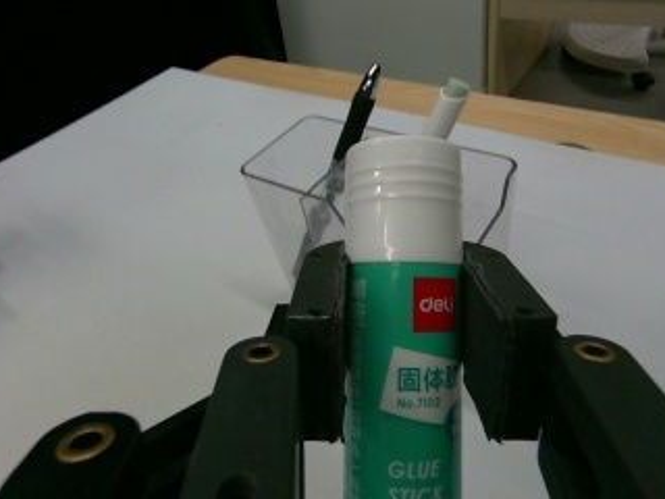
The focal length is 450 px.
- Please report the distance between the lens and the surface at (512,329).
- Depth: 0.070 m.
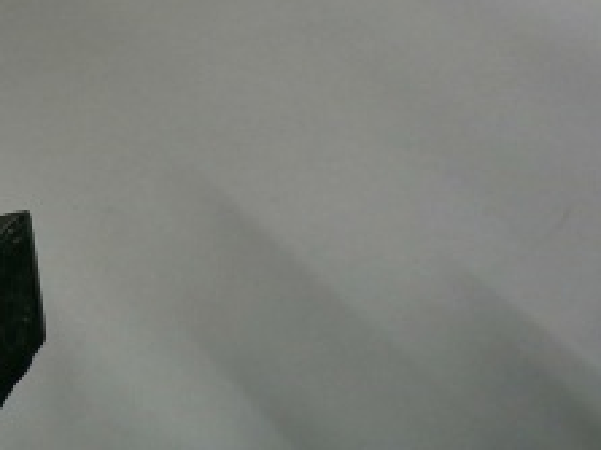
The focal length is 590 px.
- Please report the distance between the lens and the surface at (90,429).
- Depth: 0.122 m.
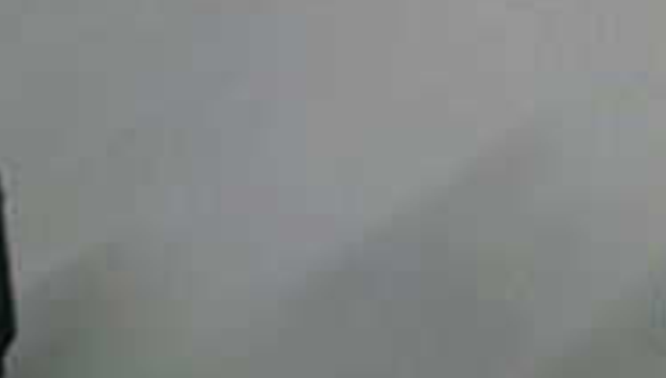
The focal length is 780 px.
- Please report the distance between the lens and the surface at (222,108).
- Depth: 0.129 m.
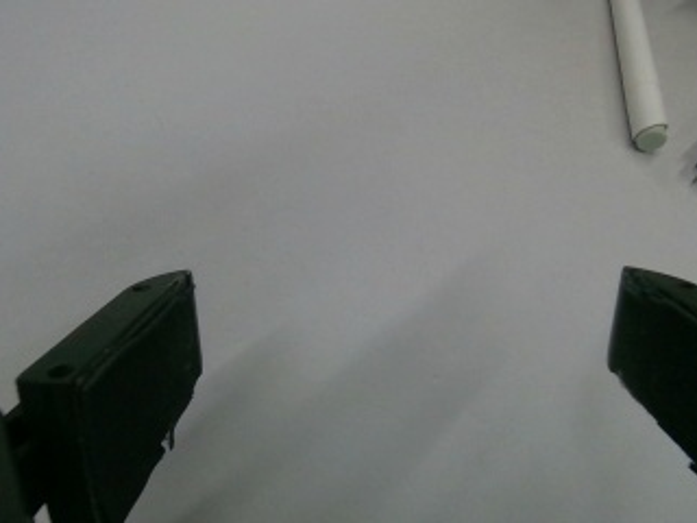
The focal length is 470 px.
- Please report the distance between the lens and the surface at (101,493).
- Depth: 0.062 m.
